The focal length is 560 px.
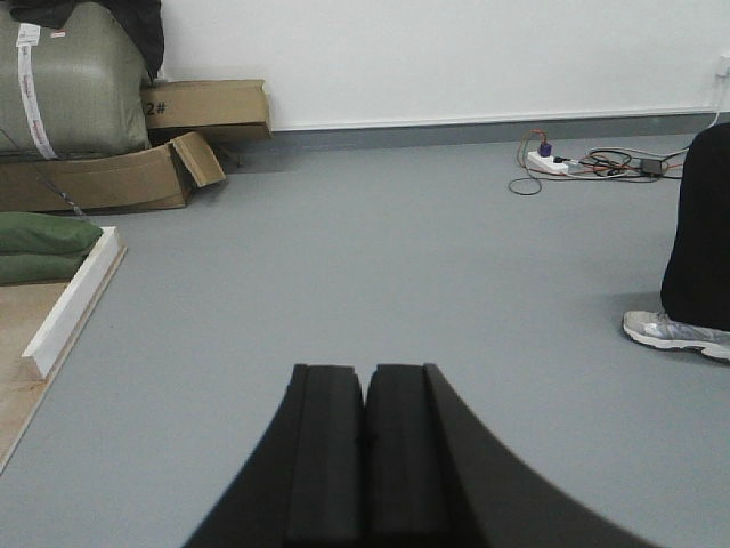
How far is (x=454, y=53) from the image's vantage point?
8.294ft

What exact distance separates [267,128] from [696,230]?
1654 mm

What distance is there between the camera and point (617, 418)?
128.3 centimetres

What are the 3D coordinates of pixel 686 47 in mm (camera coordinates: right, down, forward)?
(1457, -943, 2586)

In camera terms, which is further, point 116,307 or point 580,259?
point 580,259

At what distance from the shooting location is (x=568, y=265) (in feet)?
5.99

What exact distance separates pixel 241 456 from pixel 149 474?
0.19 meters

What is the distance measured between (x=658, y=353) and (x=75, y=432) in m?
1.42

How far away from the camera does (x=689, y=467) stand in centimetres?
116.6

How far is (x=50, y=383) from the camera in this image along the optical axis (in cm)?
141.1

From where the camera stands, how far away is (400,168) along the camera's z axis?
254.0 cm

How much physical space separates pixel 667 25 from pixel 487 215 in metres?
1.29

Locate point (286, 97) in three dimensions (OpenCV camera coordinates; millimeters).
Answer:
(-353, -723, 2598)

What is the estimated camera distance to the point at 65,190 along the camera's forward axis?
7.001ft

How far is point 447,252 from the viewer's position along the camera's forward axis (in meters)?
1.91

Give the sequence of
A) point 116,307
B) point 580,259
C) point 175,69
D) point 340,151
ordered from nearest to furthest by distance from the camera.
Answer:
point 116,307, point 580,259, point 175,69, point 340,151

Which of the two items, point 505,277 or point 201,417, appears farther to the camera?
point 505,277

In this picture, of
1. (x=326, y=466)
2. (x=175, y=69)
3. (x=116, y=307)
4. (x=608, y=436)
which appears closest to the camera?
(x=326, y=466)

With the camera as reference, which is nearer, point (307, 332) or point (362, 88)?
point (307, 332)

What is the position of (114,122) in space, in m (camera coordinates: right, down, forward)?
(-0.888, -0.473, 2.034)

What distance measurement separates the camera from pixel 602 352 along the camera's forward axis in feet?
4.82

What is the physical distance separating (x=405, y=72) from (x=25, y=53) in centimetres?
148.7

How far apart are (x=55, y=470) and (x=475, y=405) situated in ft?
2.98
